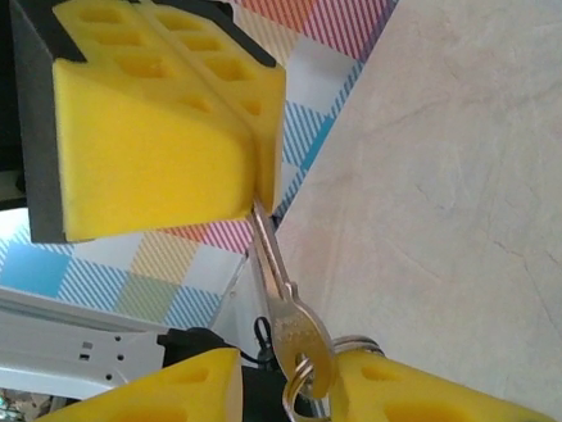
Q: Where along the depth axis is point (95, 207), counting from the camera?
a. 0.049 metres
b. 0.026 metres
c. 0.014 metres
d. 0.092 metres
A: d
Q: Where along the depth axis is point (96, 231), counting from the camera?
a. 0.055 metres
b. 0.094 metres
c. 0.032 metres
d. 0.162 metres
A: b
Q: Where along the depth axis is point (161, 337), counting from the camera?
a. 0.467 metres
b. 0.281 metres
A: a
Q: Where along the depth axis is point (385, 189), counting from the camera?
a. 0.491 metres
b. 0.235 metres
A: a
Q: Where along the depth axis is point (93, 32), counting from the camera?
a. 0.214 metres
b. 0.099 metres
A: b
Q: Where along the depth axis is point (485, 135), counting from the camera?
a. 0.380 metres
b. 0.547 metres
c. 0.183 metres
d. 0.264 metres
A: a
